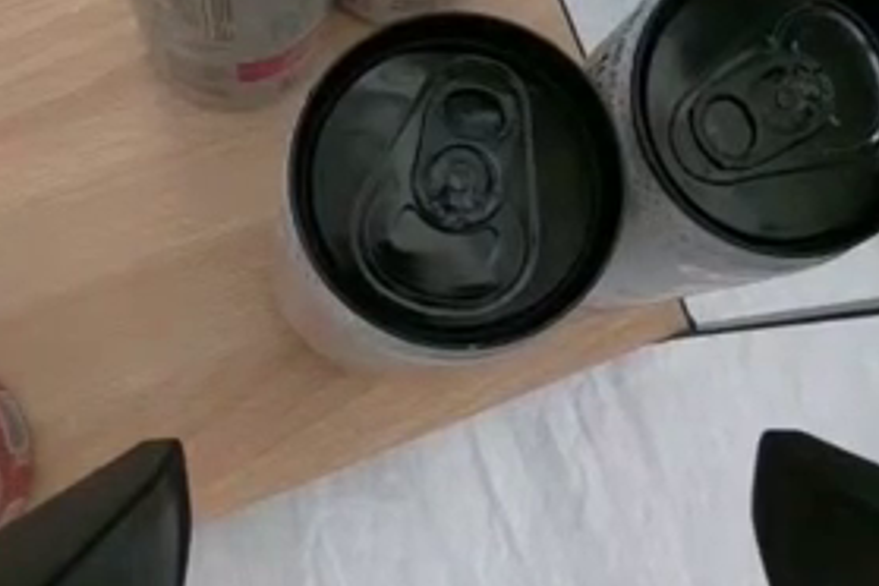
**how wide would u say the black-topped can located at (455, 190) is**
~53 mm

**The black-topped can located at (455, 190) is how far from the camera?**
~159 mm

